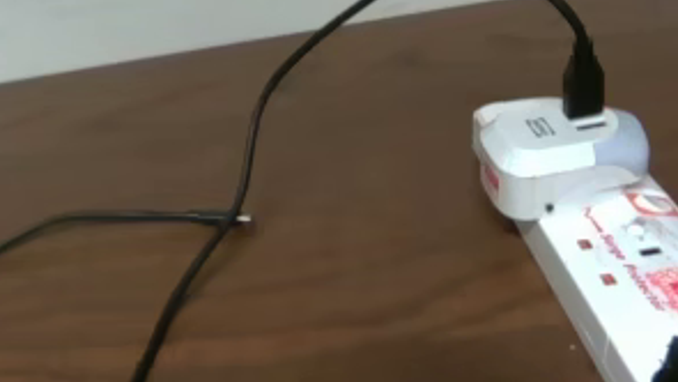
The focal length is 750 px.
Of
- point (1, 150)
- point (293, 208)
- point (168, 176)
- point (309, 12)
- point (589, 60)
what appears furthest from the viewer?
point (309, 12)

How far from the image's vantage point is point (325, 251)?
1.250ft

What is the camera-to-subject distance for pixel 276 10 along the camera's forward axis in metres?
0.588

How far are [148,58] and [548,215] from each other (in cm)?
37.5

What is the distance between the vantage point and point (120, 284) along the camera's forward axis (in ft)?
1.230

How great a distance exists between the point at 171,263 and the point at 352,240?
0.311 ft

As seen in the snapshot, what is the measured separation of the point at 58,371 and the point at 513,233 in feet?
0.738

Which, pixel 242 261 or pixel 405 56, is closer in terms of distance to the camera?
pixel 242 261

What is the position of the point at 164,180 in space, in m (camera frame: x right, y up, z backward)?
(-0.107, 0.006, -0.448)

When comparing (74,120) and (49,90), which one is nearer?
(74,120)

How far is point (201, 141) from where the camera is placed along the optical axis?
1.584 ft

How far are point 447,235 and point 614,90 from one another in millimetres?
171

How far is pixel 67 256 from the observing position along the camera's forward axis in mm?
399

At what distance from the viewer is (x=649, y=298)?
0.301 m

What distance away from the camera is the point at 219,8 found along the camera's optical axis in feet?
1.903

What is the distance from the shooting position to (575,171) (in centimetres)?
33.6

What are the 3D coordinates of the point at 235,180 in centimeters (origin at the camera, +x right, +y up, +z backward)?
(-6.2, 0.6, -44.1)

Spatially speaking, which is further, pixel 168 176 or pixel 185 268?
pixel 168 176

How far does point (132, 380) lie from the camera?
1.047ft

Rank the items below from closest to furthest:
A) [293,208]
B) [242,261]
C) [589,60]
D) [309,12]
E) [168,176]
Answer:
[589,60] < [242,261] < [293,208] < [168,176] < [309,12]

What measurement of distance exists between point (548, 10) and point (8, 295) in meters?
0.436

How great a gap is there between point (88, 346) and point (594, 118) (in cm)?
25.4

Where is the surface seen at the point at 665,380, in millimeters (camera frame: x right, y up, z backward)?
(40, -23, -97)
